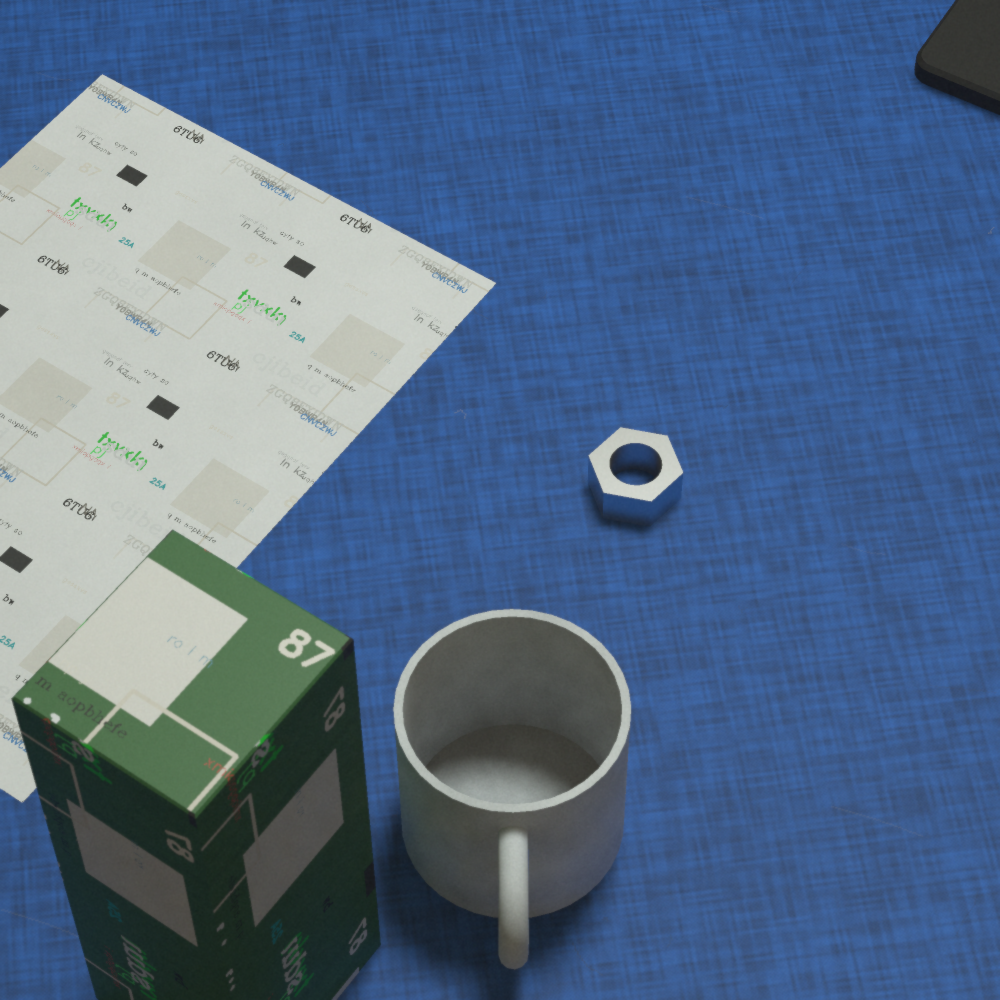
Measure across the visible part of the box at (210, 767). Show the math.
Actual size ≈ 10.0 cm
Opposite edges: (35, 784), (363, 754)
Size in the image = √((363 - 35)² + (784 - 754)²) = 329 px
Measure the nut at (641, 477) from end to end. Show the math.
Actual size ≈ 3.6 cm
Opposite edges: (588, 468), (681, 485)
Size in the image = √((681 - 588)² + (485 - 468)²) = 95 px
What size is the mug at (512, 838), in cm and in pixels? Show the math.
Actual size ≈ 12.3 cm
Opposite edges: (512, 609), (512, 968)
Size in the image = 968 - 609 = 359 px
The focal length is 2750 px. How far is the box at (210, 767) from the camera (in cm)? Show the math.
Distance from the camera = focal length × actual size / size in the image = 2750 × 10.0 / 329 = 83.6 cm
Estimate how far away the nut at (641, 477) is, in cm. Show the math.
Distance from the camera = focal length × actual size / size in the image = 2750 × 3.6 / 95 = 104.2 cm
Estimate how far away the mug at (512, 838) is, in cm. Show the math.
Distance from the camera = focal length × actual size / size in the image = 2750 × 12.3 / 359 = 94.2 cm
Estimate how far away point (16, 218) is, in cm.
115.2
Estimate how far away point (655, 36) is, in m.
1.21
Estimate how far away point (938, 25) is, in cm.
120.1
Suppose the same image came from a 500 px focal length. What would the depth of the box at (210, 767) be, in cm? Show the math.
Distance from the camera = focal length × actual size / size in the image = 500 × 10.0 / 329 = 15.2 cm
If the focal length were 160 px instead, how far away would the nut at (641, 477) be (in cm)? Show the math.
Distance from the camera = focal length × actual size / size in the image = 160 × 3.6 / 95 = 6.1 cm
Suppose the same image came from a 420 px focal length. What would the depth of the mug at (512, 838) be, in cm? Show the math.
Distance from the camera = focal length × actual size / size in the image = 420 × 12.3 / 359 = 14.4 cm
